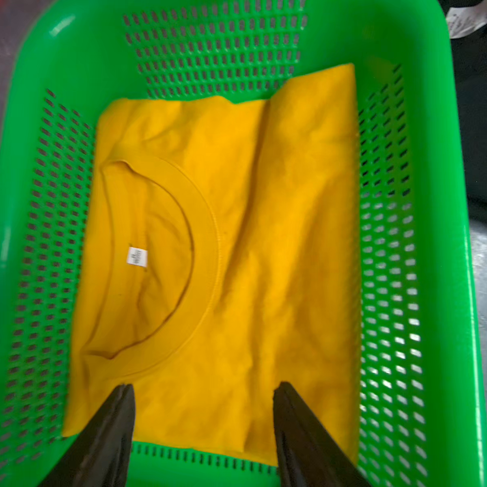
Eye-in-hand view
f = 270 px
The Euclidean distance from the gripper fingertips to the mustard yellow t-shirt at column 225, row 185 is 17.0 cm.
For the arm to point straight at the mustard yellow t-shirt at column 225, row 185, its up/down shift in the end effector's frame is 2.2 cm up.
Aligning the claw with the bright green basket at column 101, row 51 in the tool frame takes 8.3 cm to the left and 11.7 cm up.
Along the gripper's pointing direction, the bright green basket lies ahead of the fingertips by 20.2 cm.
